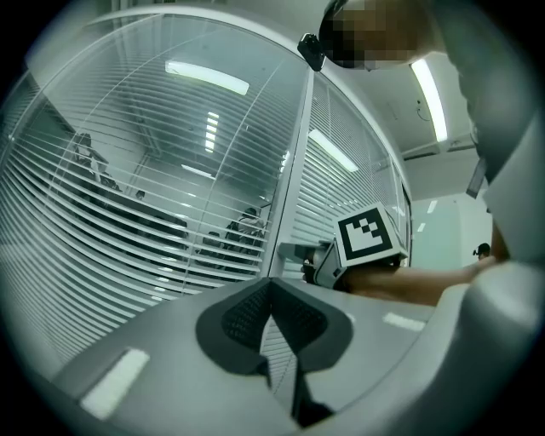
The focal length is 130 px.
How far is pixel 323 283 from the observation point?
5.48 inches

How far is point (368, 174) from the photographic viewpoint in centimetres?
61.8

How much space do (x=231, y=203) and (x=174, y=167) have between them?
13.9cm

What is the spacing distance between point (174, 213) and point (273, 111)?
1.316 feet

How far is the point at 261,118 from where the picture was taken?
0.321 m

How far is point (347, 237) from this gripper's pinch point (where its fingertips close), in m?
0.089

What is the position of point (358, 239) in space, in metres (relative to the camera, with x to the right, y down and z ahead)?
(0.095, 0.026, 0.127)

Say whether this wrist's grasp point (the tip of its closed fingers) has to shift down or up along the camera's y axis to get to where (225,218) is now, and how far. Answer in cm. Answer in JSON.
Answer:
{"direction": "up", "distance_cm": 5.0}

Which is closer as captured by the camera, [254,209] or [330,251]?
[330,251]

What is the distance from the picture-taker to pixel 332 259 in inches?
5.66

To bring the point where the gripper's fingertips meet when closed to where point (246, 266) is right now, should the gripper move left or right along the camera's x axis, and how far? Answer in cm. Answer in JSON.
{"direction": "left", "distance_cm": 6.4}

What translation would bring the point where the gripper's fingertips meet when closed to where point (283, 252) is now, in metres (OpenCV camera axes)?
(0.013, 0.012, 0.120)

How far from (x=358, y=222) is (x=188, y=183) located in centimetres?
29.3

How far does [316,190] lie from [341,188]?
14.6cm

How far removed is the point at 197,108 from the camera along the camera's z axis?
237 mm

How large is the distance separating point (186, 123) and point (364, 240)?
0.391 m

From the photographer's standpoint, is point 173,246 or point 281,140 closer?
point 173,246

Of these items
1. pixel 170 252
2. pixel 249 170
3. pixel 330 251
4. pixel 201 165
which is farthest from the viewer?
pixel 249 170

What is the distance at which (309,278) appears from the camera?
20.0 cm

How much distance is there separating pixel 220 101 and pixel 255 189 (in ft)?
0.883

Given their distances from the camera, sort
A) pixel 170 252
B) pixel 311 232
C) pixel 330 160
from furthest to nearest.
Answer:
pixel 330 160, pixel 311 232, pixel 170 252

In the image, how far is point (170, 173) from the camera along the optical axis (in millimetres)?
209

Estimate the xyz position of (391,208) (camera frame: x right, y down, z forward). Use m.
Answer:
(0.892, -0.064, 0.762)

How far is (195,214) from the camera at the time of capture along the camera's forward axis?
22.8 cm

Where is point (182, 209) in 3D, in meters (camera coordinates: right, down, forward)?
(-0.171, -0.013, 0.216)

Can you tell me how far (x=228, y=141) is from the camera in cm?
27.6

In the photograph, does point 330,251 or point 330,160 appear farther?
point 330,160
